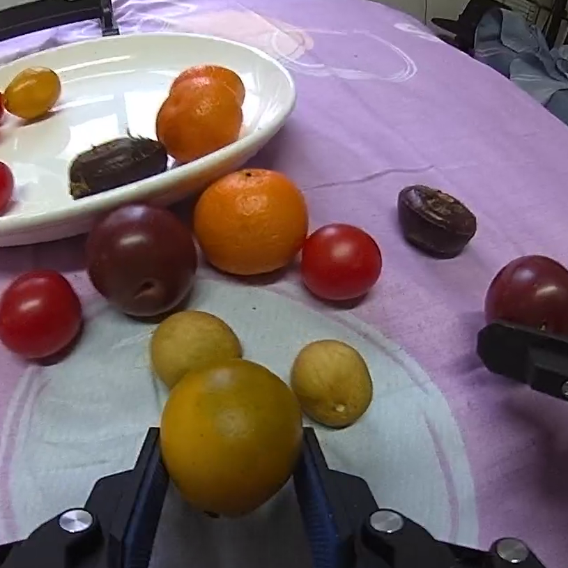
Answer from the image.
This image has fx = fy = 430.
**To carry the dark plum over to the brown wrinkled fruit at pixel <435, 220>, should the arm head toward the left side of the frame?**
no

**Consider two statements: the dark plum is to the right of the brown wrinkled fruit at pixel <435, 220>, and the dark plum is to the left of the brown wrinkled fruit at pixel <435, 220>. Which statement fails, the first claim or the second claim?**
the first claim

**If a waterline drawn on the image rose steadily from its bottom edge, which of the big yellow-orange fruit at pixel <228, 434> or the brown wrinkled fruit at pixel <435, 220> would it reach last?**
the brown wrinkled fruit

